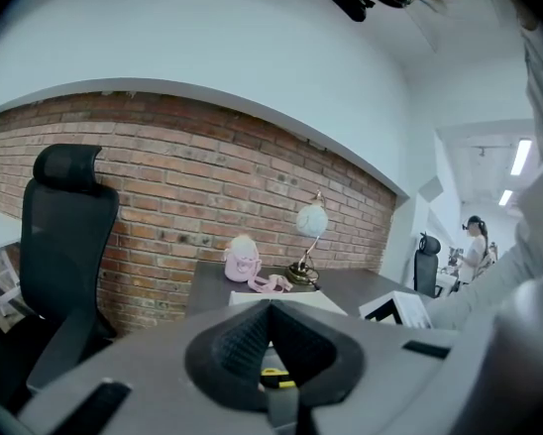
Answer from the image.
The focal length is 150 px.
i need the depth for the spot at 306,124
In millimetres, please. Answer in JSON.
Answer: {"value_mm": 573}
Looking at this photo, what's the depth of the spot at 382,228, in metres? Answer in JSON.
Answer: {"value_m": 1.082}
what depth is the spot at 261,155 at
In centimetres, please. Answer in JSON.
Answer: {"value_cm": 65.8}
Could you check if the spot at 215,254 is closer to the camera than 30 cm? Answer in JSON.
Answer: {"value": false}
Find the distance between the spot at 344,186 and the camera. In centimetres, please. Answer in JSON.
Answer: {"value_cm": 86.0}
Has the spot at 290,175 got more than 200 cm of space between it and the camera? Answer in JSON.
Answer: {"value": false}
